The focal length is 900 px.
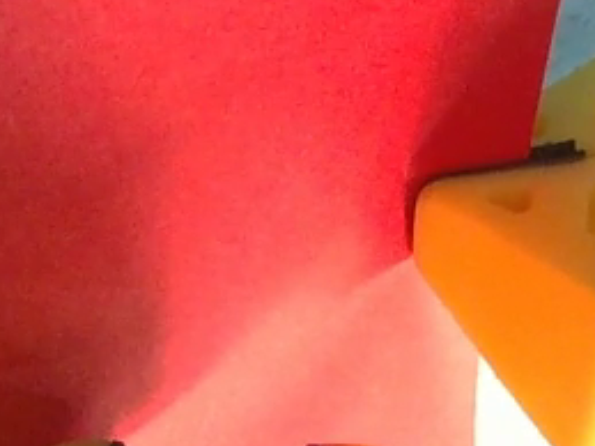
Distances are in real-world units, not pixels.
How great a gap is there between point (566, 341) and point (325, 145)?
0.035 meters

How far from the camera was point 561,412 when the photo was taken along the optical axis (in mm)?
111

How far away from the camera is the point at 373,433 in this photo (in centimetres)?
13.6

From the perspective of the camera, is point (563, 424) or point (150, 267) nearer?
point (150, 267)

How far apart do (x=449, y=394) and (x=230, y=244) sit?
0.066m

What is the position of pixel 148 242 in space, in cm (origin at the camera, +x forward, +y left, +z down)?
(8.9, 1.5, 0.2)

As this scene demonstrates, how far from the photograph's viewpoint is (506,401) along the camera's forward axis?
17.4cm

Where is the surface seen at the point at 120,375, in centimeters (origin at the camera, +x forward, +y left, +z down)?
(9.3, 1.8, 1.6)

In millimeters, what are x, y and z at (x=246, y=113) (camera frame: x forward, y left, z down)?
(93, 5, -11)

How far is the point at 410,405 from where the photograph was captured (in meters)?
0.141

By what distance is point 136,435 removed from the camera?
98mm

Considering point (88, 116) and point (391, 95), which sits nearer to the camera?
point (88, 116)

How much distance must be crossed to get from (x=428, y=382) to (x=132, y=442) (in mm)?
59

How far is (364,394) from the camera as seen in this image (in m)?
0.131

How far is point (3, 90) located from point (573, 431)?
3.03 inches

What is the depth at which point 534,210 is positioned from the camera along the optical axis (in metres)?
0.110

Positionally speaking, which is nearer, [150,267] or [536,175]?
[150,267]

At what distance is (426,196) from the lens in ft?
0.394

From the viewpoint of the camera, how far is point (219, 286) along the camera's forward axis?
9.9 cm

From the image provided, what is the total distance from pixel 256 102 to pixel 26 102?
0.093ft
